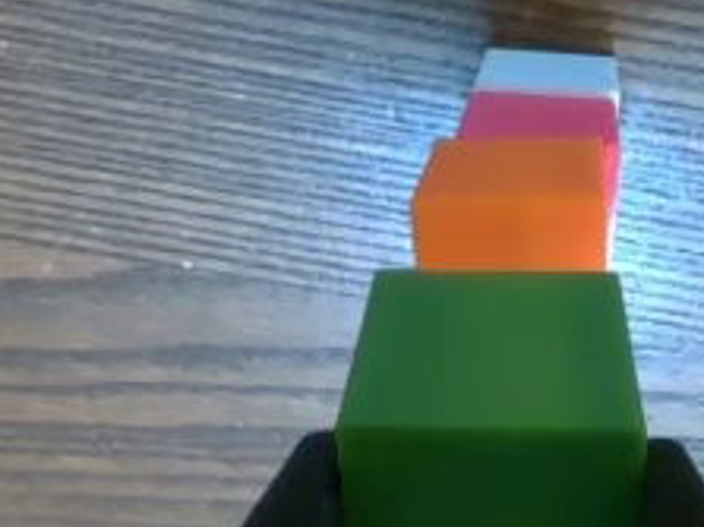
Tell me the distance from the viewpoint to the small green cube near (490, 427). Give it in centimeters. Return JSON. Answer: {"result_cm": 8.8}
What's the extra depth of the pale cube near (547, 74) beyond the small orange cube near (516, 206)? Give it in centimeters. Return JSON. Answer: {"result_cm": 5.0}
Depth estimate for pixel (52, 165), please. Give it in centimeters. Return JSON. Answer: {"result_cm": 23.1}
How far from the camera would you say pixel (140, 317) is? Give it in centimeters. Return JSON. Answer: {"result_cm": 24.3}
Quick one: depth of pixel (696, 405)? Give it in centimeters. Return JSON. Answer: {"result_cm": 22.5}
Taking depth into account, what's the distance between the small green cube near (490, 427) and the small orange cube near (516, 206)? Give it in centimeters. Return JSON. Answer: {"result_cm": 5.4}
